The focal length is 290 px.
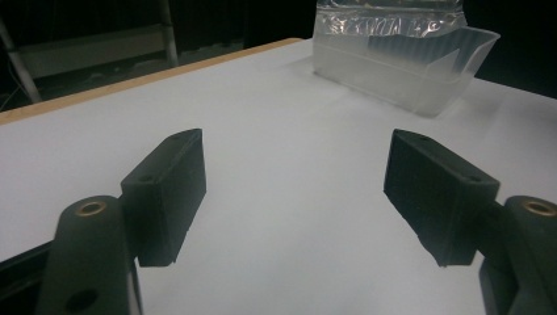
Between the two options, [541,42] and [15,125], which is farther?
[541,42]

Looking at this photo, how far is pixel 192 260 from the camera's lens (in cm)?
19.2

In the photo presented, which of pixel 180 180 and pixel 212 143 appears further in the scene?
pixel 212 143

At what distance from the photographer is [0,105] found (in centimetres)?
141.6

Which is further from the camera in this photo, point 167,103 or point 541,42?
point 541,42

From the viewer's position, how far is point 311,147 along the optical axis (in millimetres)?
310

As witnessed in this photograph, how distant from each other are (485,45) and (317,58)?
0.726 feet

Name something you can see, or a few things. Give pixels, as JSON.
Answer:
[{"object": "tub", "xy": [401, 64]}]

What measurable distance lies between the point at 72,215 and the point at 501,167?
371mm

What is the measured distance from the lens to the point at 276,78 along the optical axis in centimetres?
45.8

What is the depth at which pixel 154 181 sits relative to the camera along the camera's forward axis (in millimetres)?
72

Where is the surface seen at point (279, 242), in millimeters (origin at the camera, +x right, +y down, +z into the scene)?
(0, 62, 209)

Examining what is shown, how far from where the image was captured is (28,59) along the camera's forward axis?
1.264 meters

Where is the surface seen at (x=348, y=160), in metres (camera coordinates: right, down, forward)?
(0.072, 0.003, 0.294)

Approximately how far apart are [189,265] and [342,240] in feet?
0.360

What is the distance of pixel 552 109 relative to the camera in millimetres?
425

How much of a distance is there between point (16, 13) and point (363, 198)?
5.959ft

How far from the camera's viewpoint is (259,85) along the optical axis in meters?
0.429
